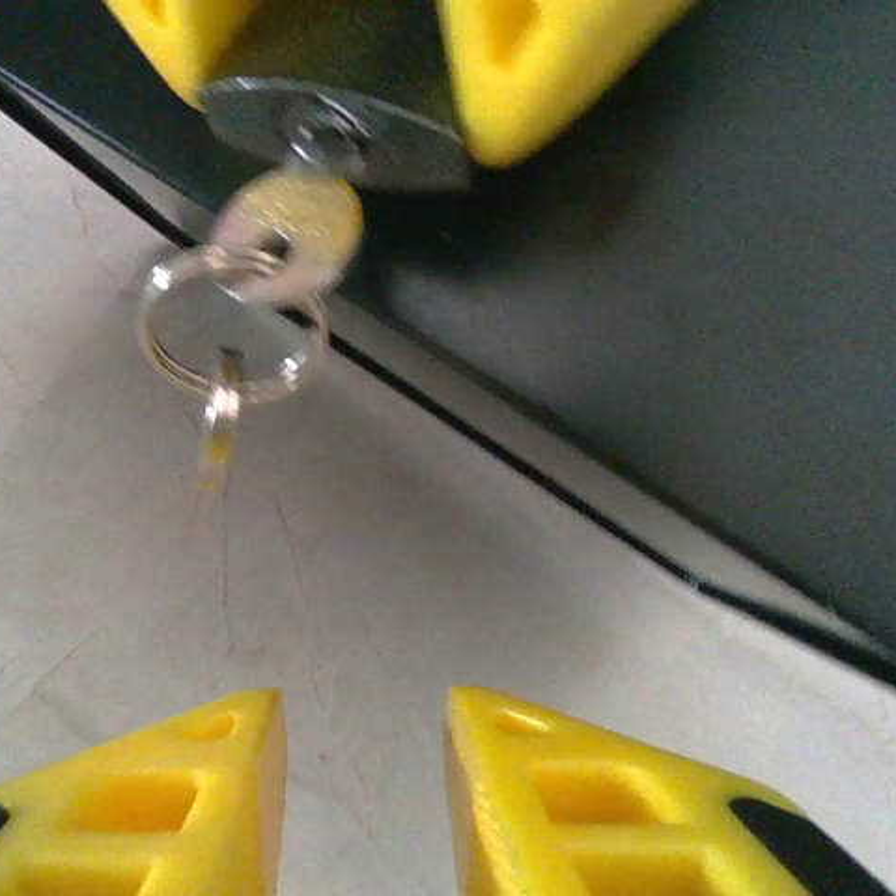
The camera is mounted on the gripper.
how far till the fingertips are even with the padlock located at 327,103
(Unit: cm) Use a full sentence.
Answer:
Along the tool axis, the padlock located at 327,103 sits beyond the tool tip by 1.3 centimetres.
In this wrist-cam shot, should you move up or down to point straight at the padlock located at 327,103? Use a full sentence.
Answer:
Going by the hand-eye camera, the hand must shift toward the padlock located at 327,103 up.
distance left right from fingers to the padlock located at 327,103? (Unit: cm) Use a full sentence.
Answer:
The horizontal offset in the image from the tool tip to the padlock located at 327,103 is 0.4 centimetres left.
